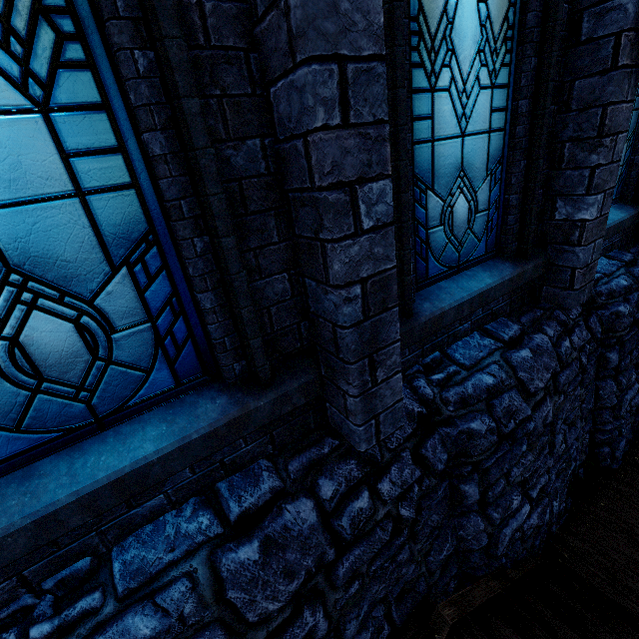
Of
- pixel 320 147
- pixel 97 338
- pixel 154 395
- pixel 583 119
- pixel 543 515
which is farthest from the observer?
pixel 543 515

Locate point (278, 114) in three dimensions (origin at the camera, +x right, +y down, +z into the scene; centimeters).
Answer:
(-20, -101, 158)

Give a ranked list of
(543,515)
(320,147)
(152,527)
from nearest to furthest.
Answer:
(320,147) < (152,527) < (543,515)

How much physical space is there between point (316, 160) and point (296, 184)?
24 centimetres

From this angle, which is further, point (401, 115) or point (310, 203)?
point (401, 115)

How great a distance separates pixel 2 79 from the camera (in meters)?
1.18

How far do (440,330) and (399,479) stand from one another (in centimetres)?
137

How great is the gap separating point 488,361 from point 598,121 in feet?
7.62

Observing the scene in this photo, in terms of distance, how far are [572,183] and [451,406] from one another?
8.19 ft

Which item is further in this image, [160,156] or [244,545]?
[244,545]

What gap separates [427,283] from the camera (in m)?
2.83

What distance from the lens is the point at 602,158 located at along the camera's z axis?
289 centimetres

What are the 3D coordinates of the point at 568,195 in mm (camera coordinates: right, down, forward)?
(2479, -1237, 3180)

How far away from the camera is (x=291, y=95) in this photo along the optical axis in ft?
4.72

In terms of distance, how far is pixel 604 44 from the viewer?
262 centimetres

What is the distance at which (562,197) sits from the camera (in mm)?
3227

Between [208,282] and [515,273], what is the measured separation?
2.92 metres

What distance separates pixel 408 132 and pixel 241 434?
7.37ft

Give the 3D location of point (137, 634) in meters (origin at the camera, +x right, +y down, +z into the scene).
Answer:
(-0.93, 1.60, 1.62)

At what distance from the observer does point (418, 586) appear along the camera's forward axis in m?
2.84

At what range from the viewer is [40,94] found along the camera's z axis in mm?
1247

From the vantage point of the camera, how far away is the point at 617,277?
436 cm

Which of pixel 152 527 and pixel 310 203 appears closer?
pixel 310 203
